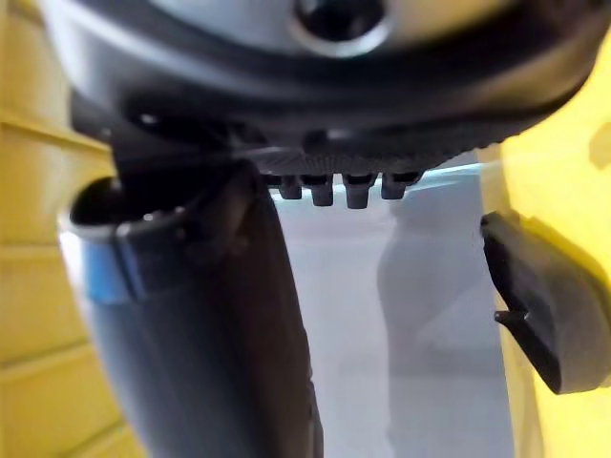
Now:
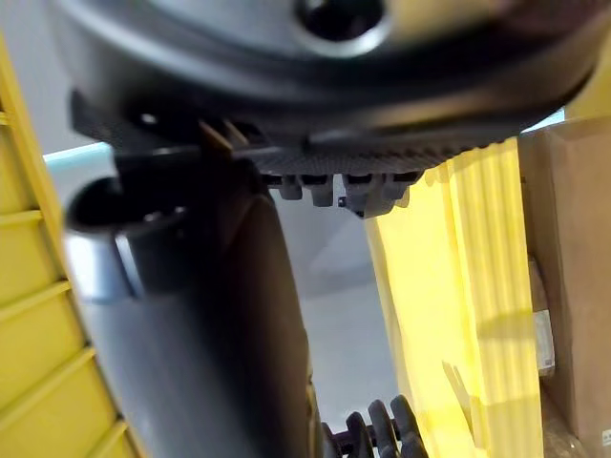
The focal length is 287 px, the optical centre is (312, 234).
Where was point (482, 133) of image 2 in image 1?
on the gripper
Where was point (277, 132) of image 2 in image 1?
on the gripper
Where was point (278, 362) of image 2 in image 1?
on the gripper
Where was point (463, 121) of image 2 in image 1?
on the gripper
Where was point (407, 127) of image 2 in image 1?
on the gripper
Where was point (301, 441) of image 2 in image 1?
on the gripper
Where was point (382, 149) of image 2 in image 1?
on the gripper
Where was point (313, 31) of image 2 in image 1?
on the gripper
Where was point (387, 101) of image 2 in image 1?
on the gripper
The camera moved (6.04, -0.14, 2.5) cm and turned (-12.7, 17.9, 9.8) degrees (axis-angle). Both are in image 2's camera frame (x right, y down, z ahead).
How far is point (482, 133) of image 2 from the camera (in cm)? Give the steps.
In image 1: it moves with the camera, so can't triangulate
Estimated depth: about 6.7 cm
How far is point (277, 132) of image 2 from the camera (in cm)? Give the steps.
In image 1: it moves with the camera, so can't triangulate
Estimated depth: about 6.0 cm
